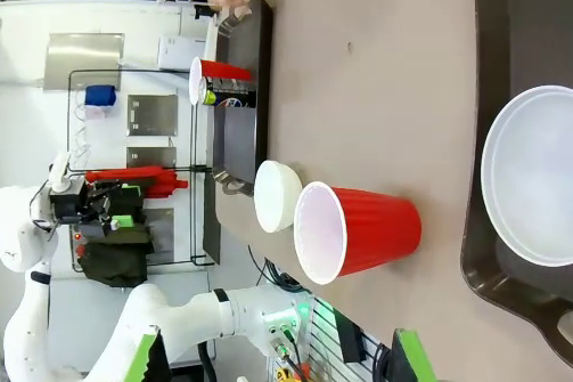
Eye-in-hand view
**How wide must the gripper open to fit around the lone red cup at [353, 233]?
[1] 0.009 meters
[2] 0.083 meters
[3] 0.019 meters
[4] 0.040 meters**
[2] 0.083 meters

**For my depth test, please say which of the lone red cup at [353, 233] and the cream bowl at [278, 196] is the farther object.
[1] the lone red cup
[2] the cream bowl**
[2] the cream bowl

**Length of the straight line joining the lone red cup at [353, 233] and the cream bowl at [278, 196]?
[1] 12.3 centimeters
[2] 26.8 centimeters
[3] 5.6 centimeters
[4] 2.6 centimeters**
[2] 26.8 centimeters

